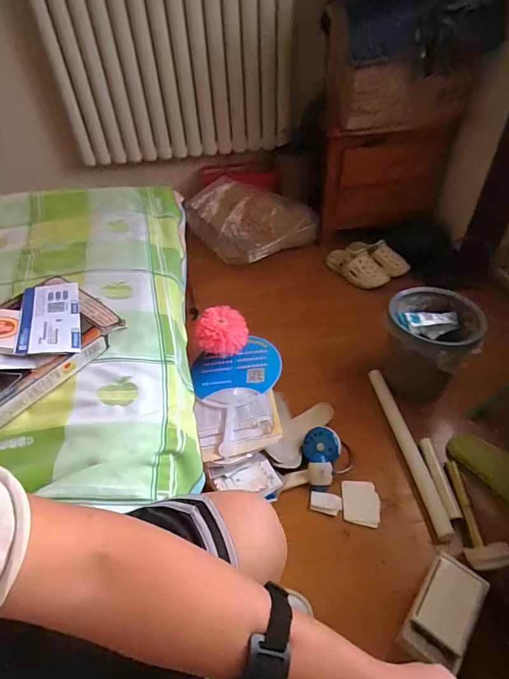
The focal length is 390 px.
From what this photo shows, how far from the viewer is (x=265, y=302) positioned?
1.50m

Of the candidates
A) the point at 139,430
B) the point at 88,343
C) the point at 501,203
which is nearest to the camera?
the point at 139,430

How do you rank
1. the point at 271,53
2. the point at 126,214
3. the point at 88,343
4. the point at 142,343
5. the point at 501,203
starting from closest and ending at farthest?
the point at 88,343 < the point at 142,343 < the point at 126,214 < the point at 271,53 < the point at 501,203

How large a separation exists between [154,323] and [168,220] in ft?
1.52

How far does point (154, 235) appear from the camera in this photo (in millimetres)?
1098

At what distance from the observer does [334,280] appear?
156.9 cm

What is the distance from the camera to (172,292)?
929mm

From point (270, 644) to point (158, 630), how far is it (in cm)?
8.6

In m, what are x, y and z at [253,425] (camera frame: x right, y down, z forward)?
(-0.002, 0.221, 1.001)

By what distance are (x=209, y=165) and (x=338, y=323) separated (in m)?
1.03

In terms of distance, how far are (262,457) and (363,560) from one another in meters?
0.31

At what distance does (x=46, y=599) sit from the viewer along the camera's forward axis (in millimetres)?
261

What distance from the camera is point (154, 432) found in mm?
635

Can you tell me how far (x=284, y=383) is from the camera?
1.31 m

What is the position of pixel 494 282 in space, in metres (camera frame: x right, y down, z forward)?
(0.994, -0.236, 1.615)

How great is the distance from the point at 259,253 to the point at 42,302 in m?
1.01

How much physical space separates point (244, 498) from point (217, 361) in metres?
0.73

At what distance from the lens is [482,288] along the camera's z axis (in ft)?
5.42

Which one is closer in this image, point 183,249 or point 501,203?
point 183,249

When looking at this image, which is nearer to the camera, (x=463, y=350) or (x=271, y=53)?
(x=463, y=350)

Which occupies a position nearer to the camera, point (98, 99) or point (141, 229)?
point (141, 229)

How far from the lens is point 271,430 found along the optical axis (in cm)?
98.3

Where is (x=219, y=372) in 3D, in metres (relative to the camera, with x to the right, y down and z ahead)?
(-0.103, 0.097, 1.135)
